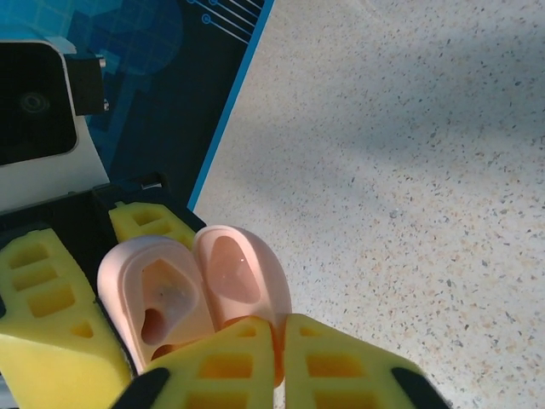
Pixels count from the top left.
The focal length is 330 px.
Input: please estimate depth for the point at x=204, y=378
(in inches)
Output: 2.4in
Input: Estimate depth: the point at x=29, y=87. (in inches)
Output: 4.5in
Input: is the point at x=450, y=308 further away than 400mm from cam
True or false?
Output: False
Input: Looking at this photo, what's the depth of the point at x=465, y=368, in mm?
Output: 205mm
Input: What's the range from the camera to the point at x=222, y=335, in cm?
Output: 7.7cm
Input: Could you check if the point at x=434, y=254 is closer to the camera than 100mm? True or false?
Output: False
